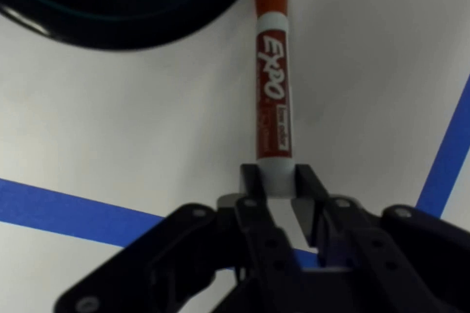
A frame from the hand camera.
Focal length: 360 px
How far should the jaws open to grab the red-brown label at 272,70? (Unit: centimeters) 1.5 cm
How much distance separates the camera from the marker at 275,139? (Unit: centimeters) 16.6 cm
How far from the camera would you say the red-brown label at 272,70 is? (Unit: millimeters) 176 mm
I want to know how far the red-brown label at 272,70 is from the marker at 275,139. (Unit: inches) 1.4 in
